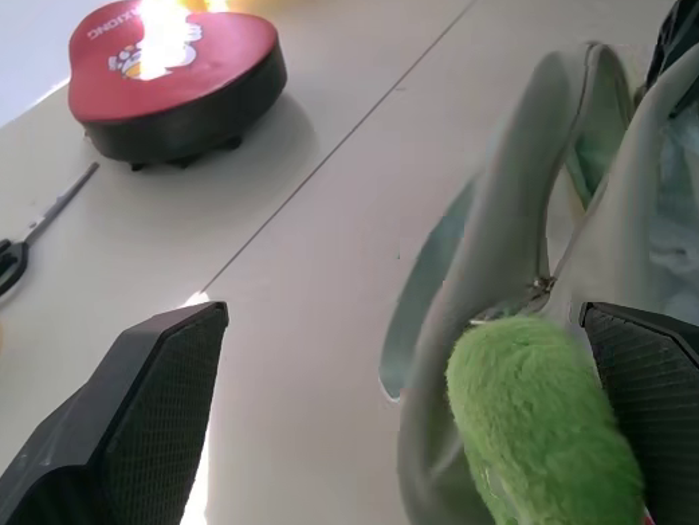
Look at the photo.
From where the picture was taken, the green plush keychain seen at (545, 449) is about 8 centimeters away.
In this image, the depth of the spot at pixel (507, 330) is roughly 10 centimeters.
The extra depth of the spot at pixel (578, 87) over the spot at pixel (574, 505) is 9 centimeters.
In the real scene, the green plush keychain seen at (545, 449) and the spot at pixel (578, 87) are separated by 13 centimeters, point to point.
